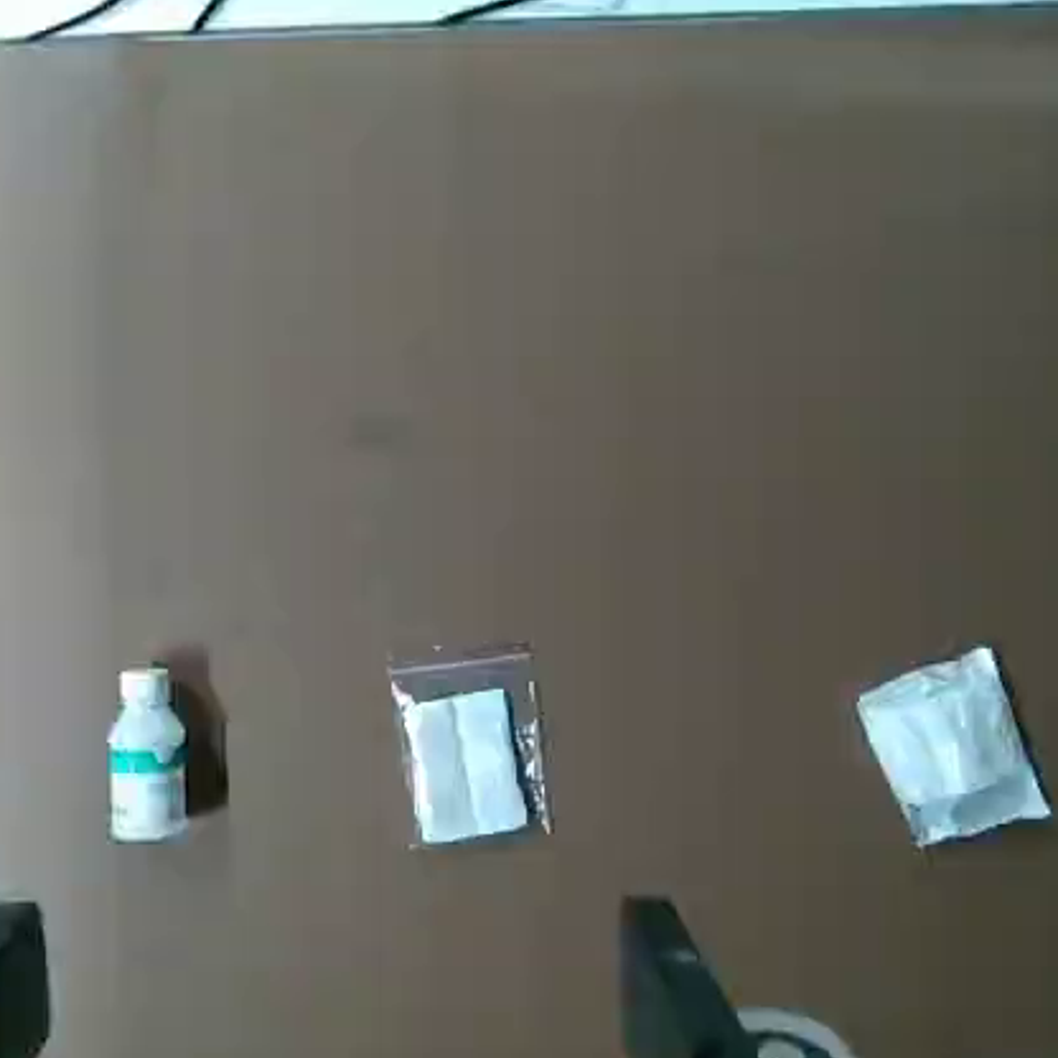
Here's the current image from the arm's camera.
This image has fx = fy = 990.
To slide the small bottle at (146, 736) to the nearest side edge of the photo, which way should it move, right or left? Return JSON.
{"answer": "left"}
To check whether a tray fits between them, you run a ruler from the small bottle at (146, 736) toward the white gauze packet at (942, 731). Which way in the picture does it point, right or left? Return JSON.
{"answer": "right"}
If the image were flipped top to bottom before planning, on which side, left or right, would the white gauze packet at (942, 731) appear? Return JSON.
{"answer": "right"}
